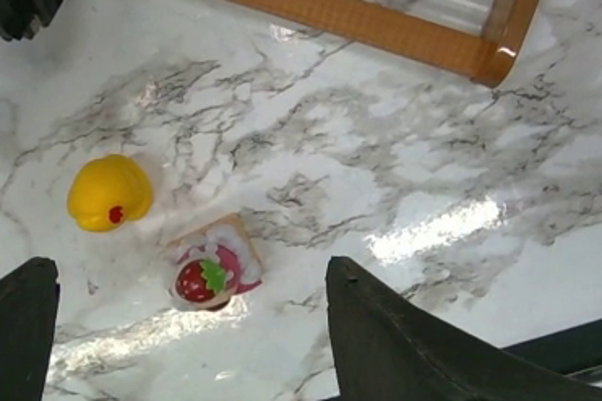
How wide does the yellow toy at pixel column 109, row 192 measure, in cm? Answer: About 4.8 cm
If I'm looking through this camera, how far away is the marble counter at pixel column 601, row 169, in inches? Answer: About 13.6 in
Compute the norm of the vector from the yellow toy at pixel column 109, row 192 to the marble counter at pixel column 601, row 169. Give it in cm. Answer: About 26.6 cm
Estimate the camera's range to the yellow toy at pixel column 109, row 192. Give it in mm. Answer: About 327 mm
